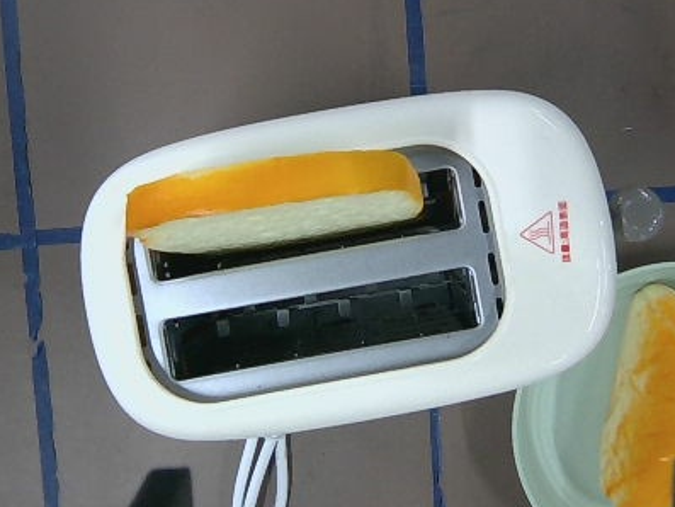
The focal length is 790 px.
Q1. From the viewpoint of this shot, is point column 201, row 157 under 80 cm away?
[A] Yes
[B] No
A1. A

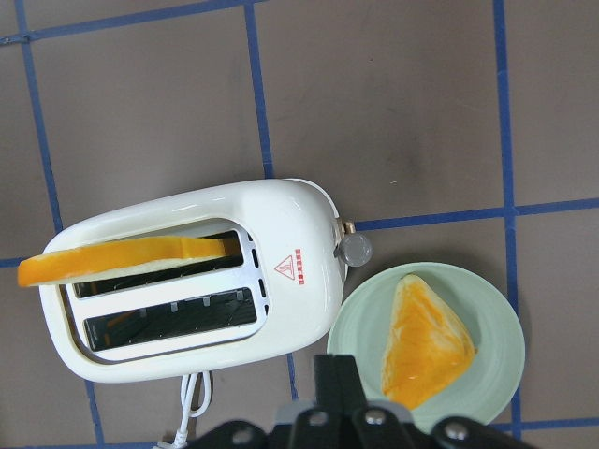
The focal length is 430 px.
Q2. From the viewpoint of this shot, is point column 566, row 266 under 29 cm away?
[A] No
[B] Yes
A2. A

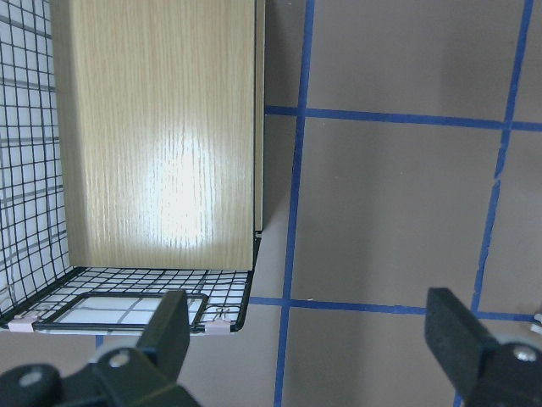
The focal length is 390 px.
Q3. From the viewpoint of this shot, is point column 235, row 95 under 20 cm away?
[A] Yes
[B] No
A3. B

